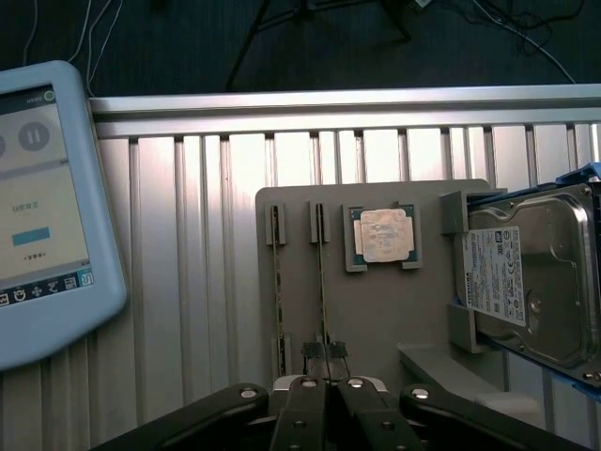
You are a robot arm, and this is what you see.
Prompt: the depth at the tablet-like screen at <38, 208>?
Response: 28.6 centimeters

Prompt: Estimate how far from the lens the hard drive at <531, 283> is.
Response: 21.7 centimeters

Prompt: What depth does the camera see the spot at <22, 180> at?
Response: 28.7 centimeters

Prompt: How far off is the square silver processor at <384, 236> from whoever took this picture?
Response: 30.5 centimeters

Prompt: Estimate how far from the lens the spot at <386, 28> is.
Response: 119.8 centimeters

Prompt: Report the depth difference of the spot at <120, 78> with respect to the spot at <171, 285>.
Response: 84.2 centimeters

